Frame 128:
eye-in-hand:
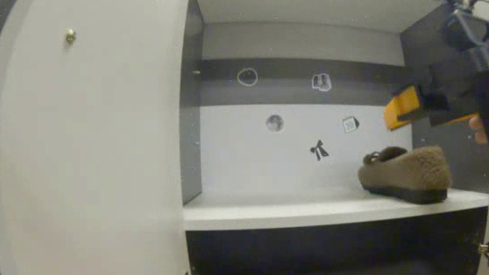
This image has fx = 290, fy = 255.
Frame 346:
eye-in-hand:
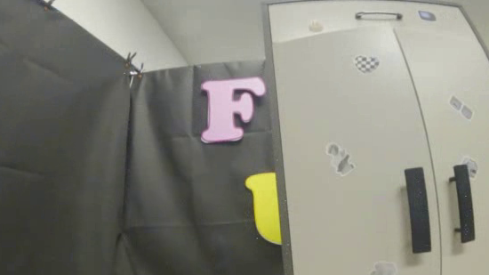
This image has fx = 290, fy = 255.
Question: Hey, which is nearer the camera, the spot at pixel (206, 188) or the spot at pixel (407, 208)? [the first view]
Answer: The spot at pixel (407, 208)

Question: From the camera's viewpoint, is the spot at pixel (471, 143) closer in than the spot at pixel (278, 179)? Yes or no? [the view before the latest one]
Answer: Yes

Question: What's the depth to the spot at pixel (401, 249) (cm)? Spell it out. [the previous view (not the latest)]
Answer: Sixty-six centimetres

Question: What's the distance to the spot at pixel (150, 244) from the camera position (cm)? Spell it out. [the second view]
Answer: One hundred centimetres

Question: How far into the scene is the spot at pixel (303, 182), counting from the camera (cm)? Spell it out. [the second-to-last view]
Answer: Seventy-one centimetres

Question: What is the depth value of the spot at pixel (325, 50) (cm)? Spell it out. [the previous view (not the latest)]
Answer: Seventy-one centimetres

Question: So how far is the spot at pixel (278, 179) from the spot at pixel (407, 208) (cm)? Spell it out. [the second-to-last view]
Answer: Thirty-seven centimetres

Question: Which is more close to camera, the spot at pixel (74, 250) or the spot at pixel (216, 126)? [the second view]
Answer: The spot at pixel (74, 250)

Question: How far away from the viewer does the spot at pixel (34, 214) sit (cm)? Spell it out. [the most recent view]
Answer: Sixty-five centimetres

